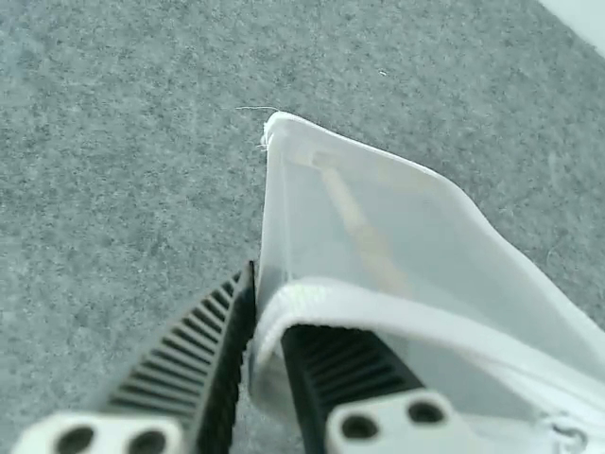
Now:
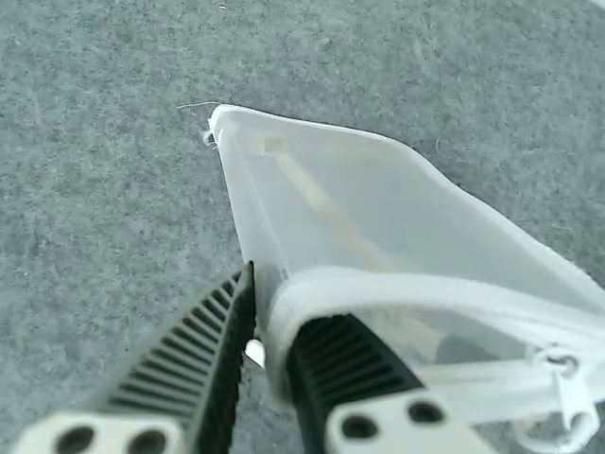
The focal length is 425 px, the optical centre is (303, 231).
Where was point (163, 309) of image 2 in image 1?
hidden
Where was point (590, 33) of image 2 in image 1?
out of view
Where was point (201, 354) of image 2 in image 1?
on the gripper
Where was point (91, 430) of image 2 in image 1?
on the gripper
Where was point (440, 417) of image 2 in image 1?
on the gripper
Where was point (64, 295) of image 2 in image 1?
[163, 293]
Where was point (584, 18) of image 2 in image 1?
out of view
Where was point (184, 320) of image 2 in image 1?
on the gripper
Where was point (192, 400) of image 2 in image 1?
on the gripper
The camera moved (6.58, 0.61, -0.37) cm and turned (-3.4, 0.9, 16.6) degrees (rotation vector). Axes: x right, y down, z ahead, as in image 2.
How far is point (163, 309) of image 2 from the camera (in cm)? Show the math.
In image 1: hidden, so can't triangulate
Depth ≈ 25.1 cm
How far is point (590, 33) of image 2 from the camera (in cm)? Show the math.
In image 1: out of view, so can't triangulate
Depth ≈ 32.2 cm
